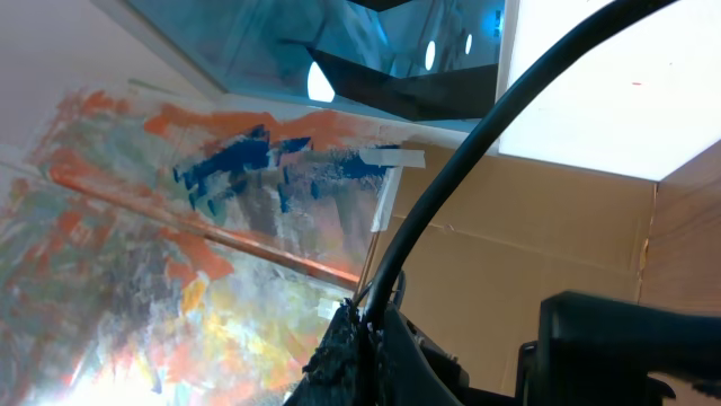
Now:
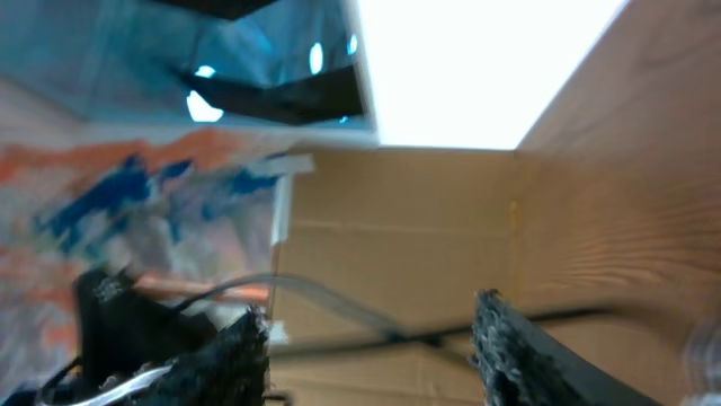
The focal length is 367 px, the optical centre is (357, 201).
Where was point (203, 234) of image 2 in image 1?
[308, 209]
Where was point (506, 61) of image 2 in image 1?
[685, 78]
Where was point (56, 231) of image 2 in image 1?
[188, 184]
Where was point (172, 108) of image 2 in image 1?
[295, 88]
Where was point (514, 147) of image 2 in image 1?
[660, 178]
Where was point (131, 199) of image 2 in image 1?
[251, 166]
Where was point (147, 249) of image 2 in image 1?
[257, 214]
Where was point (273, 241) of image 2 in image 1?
[372, 229]
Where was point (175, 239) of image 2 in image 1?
[282, 209]
